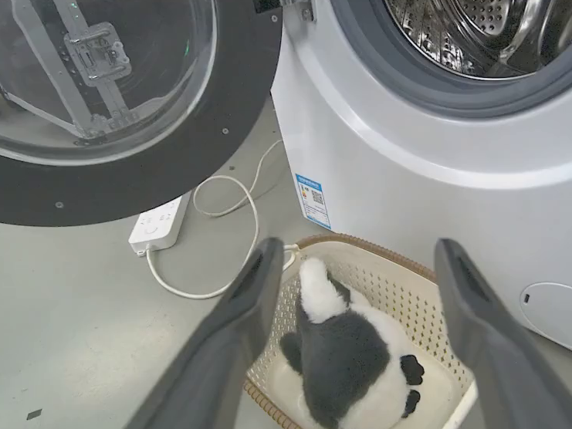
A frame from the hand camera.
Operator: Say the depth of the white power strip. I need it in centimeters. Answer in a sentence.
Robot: The white power strip sits about 88.8cm away.
